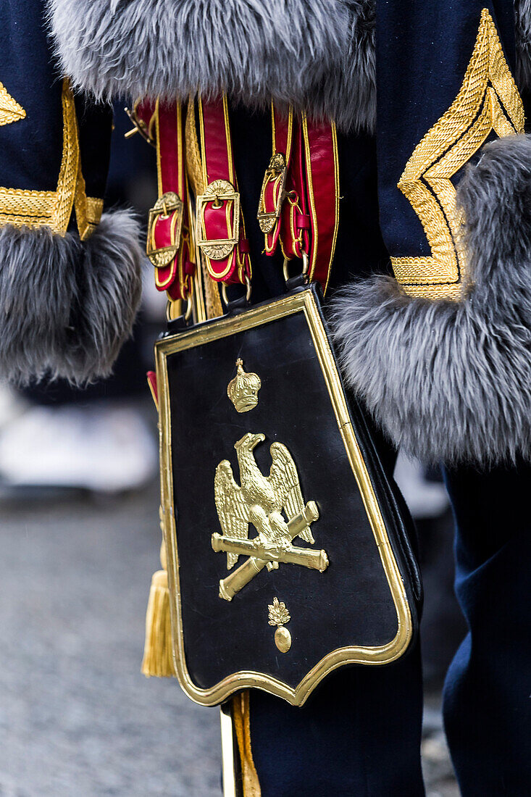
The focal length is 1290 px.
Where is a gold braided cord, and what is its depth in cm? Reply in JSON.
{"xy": [448, 157], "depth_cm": 91.3}
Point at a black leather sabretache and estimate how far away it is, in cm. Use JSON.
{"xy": [325, 480], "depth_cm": 95.2}
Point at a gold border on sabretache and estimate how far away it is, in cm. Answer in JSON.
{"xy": [363, 485], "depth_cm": 93.2}
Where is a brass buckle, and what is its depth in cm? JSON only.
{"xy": [234, 234], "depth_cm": 98.2}
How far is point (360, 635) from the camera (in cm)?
93.5
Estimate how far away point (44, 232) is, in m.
1.029
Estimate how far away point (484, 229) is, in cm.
89.6
